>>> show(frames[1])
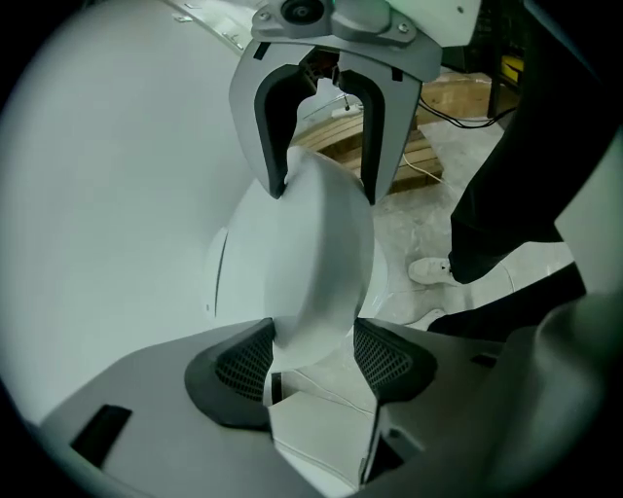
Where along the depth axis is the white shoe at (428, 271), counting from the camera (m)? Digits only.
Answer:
0.531
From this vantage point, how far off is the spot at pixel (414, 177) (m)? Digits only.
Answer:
0.600
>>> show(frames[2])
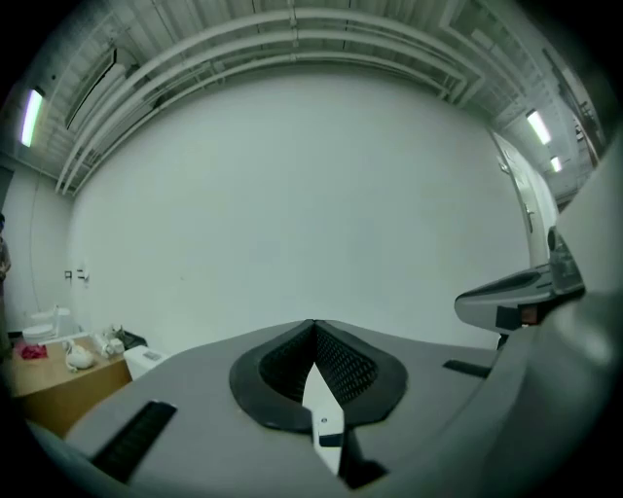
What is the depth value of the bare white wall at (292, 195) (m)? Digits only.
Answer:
0.586
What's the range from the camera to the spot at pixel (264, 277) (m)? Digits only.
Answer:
0.548
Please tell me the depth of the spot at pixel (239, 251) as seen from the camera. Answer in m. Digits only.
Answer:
0.559
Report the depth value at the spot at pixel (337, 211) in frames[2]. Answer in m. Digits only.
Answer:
0.580
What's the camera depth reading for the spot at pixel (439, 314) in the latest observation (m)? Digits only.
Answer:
0.524
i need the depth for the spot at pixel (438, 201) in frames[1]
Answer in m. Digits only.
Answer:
0.593
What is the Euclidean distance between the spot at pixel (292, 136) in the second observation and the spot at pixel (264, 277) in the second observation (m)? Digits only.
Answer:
0.677
